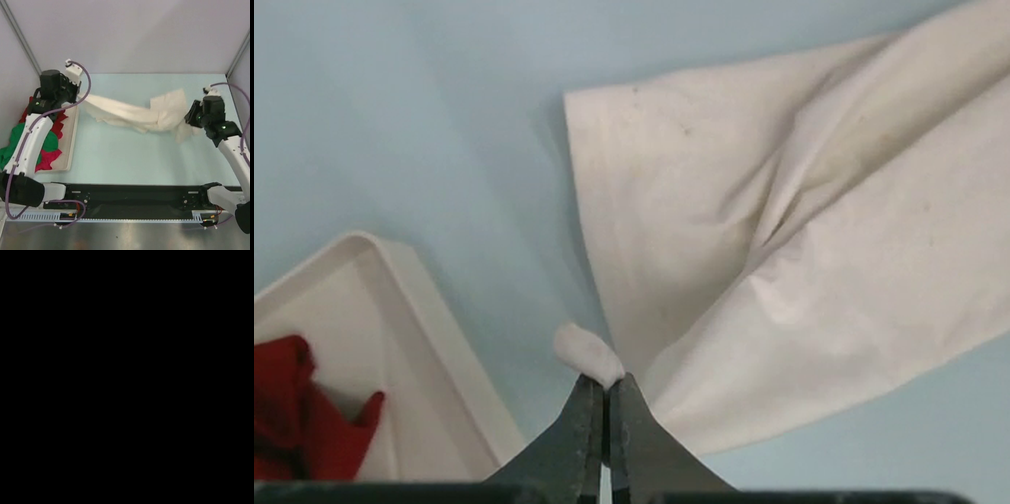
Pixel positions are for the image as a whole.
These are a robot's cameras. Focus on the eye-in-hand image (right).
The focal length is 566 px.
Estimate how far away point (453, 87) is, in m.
0.313
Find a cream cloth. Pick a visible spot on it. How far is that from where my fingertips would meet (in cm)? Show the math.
Where the fingertips would meet: at (604, 386), depth ~ 14.9 cm
Cream cloth: at (798, 246), depth ~ 27.4 cm
Forward = object depth - fingertip depth = 27.4 - 14.9 = 12.5 cm
Right of the fingertips ~ 9.3 cm
Down from the fingertips ~ -5.3 cm
Total distance = sqrt(forward**2 + right**2 + down**2) = sqrt(12.5**2 + 9.3**2 + (-5.3)**2) = 16.5 cm
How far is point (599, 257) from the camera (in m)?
0.305
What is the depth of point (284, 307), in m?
0.290
